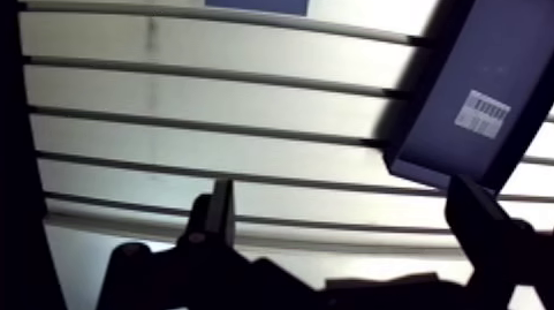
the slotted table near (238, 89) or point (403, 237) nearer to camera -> The slotted table near (238, 89).
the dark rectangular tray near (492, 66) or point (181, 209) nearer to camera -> The dark rectangular tray near (492, 66).
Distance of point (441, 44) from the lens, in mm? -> About 336 millimetres.
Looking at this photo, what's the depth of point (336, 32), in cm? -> About 34.5 centimetres.
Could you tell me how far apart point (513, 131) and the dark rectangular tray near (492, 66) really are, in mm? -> About 75 millimetres.
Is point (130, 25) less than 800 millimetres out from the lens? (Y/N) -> Y.
